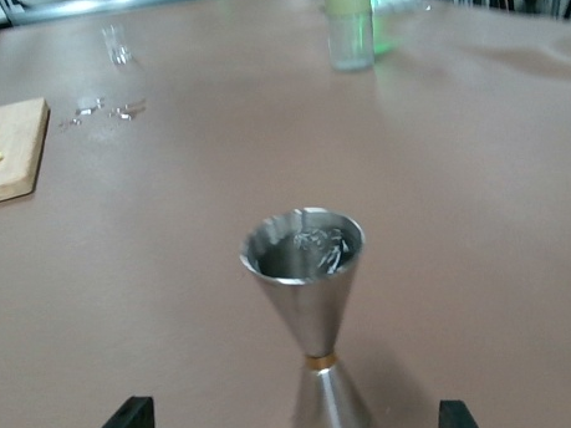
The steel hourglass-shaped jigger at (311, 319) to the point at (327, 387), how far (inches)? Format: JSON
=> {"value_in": 2.8}
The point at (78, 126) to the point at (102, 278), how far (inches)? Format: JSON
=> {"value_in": 16.0}
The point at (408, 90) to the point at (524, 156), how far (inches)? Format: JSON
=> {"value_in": 9.4}
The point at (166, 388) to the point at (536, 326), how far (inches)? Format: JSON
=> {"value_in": 8.6}
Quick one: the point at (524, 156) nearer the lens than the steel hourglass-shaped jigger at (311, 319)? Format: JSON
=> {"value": false}
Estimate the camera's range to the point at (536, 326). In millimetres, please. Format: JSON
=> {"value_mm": 271}
